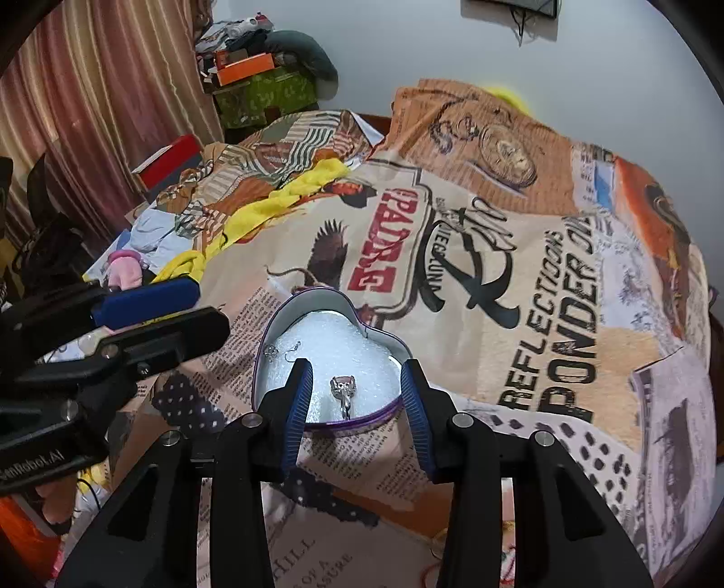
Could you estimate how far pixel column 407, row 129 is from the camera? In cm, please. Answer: roughly 41.0 centimetres
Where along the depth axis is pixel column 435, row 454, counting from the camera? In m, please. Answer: roughly 0.069 metres
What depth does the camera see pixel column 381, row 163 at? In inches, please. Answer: roughly 16.0 inches
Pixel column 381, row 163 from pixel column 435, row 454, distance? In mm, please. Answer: roughly 425 millimetres
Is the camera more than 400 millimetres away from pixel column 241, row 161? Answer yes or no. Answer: yes
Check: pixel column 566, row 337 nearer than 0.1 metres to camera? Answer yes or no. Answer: no
